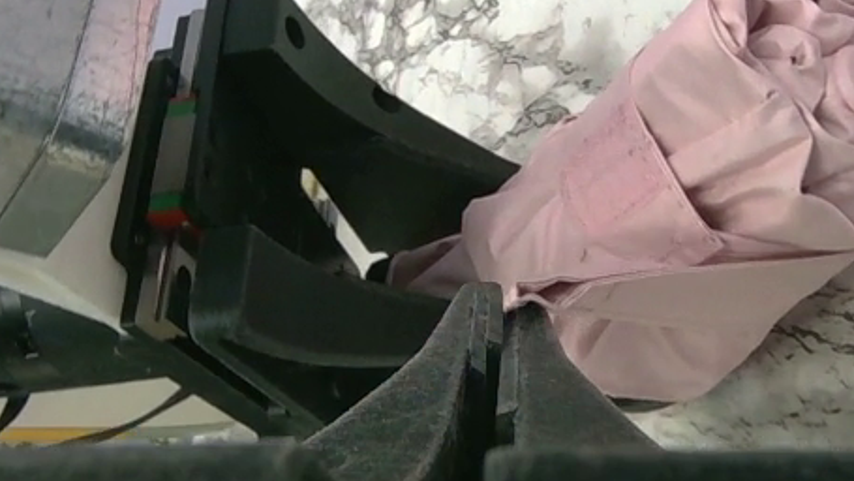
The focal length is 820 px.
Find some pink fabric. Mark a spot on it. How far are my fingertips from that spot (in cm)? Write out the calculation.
Where the fingertips would meet: pixel (507, 304), depth ≈ 14.9 cm
Pink fabric: pixel (766, 143), depth ≈ 13.8 cm
Forward = object depth - fingertip depth = 13.8 - 14.9 = -1.1 cm
Right of the fingertips ≈ 4.4 cm
Down from the fingertips ≈ -2.8 cm
Distance = √(forward² + right² + down²) = √((-1.1)² + 4.4² + (-2.8)²) = 5.3 cm
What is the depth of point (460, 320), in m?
0.12
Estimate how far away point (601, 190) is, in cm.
16.3
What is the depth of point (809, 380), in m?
0.19
